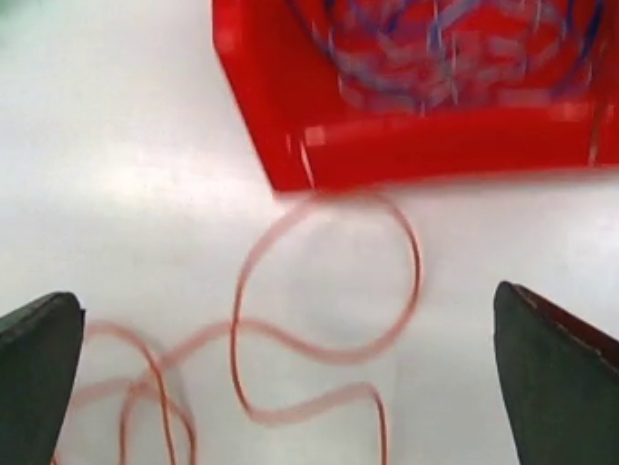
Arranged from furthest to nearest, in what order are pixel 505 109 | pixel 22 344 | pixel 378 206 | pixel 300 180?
pixel 378 206 → pixel 300 180 → pixel 505 109 → pixel 22 344

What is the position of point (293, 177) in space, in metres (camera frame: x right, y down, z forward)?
(-0.005, -0.019, 0.241)

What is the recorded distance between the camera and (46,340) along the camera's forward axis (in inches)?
5.09

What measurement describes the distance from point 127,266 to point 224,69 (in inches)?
4.36

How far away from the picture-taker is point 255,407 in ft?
0.898

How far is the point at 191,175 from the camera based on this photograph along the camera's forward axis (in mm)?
281

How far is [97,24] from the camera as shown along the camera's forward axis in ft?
0.959

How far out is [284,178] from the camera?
24.2 cm

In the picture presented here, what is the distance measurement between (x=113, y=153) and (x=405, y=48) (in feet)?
0.406

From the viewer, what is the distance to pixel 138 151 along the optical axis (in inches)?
11.30

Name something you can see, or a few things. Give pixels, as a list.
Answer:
- loose orange strand [416,271]

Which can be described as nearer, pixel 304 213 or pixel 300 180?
pixel 300 180

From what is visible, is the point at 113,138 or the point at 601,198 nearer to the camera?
the point at 601,198

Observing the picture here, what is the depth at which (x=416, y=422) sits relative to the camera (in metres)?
0.260

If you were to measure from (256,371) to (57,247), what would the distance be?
0.321 feet

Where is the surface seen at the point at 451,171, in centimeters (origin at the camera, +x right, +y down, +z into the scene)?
(4.6, -2.0, 23.1)

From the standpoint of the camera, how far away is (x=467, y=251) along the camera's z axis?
256 millimetres

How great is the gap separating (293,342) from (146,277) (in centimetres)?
6.5
